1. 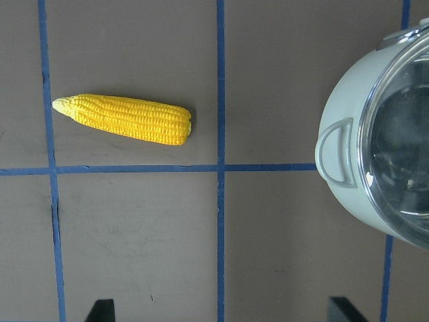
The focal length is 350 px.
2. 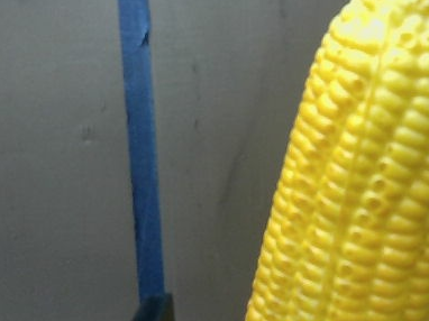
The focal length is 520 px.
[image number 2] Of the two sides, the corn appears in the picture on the right.
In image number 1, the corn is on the left.
